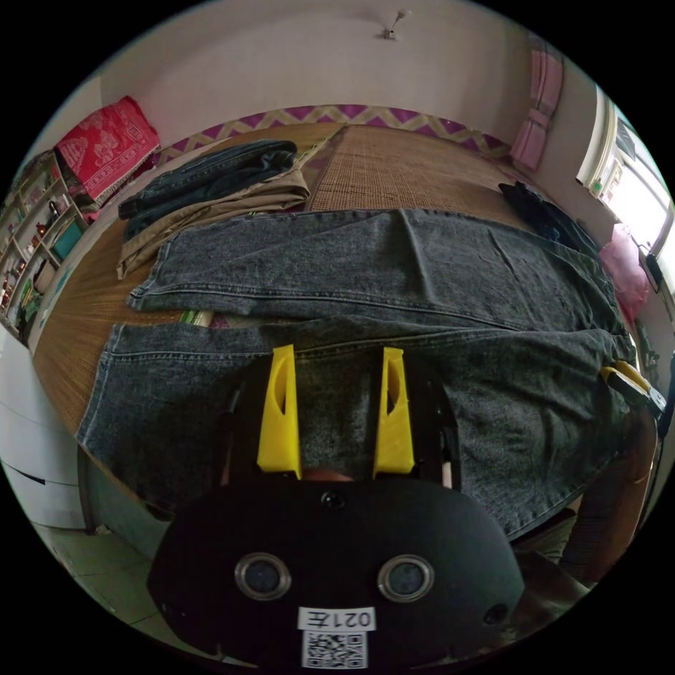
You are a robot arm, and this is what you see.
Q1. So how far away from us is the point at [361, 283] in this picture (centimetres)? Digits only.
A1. 27.0

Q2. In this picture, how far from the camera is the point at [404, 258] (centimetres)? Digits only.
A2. 29.1

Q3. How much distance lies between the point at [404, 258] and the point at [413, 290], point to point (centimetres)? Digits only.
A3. 6.2

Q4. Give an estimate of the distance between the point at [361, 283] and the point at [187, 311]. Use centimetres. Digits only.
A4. 25.2

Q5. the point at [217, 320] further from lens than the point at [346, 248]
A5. no

